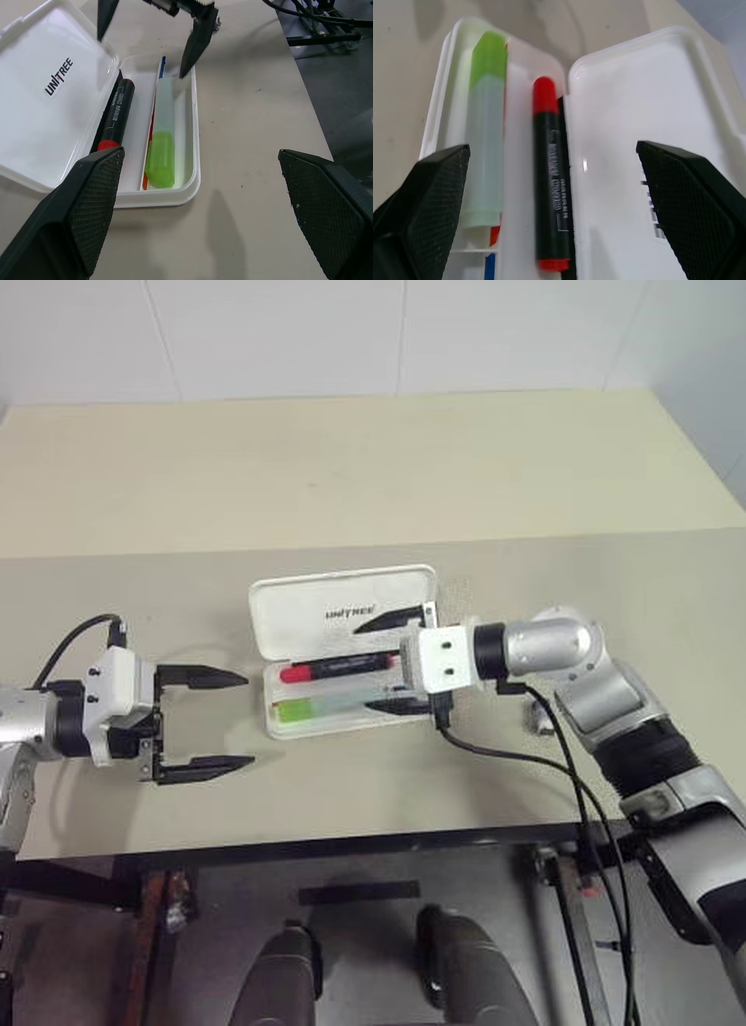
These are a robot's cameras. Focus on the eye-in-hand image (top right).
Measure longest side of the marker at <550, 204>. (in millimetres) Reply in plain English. At full length, the marker at <550, 204> measures close to 122 mm.
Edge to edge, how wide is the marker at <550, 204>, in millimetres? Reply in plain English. The real width of the marker at <550, 204> is roughly 17 mm.
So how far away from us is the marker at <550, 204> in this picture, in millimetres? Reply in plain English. From where the picture was taken, the marker at <550, 204> is about 140 mm away.
